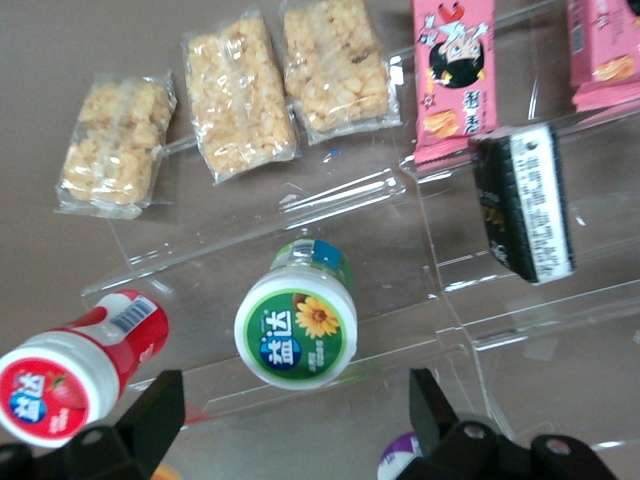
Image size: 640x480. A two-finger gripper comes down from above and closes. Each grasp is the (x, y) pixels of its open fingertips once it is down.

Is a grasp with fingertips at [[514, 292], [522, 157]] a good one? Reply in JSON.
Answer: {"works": false, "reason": "finger_hits_object"}

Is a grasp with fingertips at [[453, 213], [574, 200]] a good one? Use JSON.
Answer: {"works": true}

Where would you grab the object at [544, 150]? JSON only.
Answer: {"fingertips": [[451, 217], [574, 177]]}

